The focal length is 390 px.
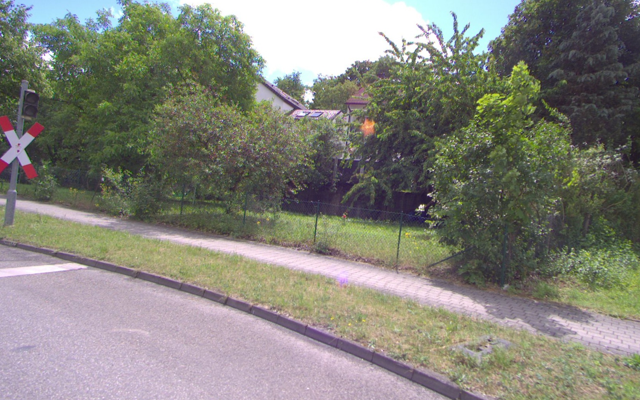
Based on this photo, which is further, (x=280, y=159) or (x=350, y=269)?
(x=280, y=159)

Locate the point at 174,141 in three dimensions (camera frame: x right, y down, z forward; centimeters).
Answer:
(-450, -174, 1241)

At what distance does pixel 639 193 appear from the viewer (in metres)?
13.2

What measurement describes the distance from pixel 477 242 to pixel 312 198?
18945 mm

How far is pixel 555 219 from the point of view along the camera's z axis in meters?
11.0

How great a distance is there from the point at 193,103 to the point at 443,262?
8.96 meters

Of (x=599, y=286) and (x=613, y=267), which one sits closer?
(x=599, y=286)

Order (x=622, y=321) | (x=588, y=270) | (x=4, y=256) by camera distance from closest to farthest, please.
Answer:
(x=622, y=321), (x=4, y=256), (x=588, y=270)

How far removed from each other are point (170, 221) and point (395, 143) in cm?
1023

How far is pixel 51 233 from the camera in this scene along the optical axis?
8.58 metres

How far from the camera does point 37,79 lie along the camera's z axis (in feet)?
39.0

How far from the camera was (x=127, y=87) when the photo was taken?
1751 cm

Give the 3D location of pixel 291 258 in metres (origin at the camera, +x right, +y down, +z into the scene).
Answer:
(-0.64, 1.29, 8.89)

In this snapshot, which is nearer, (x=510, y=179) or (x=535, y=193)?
(x=510, y=179)

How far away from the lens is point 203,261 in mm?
7481

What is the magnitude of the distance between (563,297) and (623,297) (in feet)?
4.21

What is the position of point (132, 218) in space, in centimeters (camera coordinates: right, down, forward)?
(-601, 58, 1284)

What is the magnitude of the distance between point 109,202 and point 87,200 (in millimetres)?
1315

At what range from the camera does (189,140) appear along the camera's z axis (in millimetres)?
13299

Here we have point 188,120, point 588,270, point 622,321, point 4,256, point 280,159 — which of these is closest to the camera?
point 622,321

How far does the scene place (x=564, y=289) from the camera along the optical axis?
7947 mm

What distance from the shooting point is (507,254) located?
7921 mm

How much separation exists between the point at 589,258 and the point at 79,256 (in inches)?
416
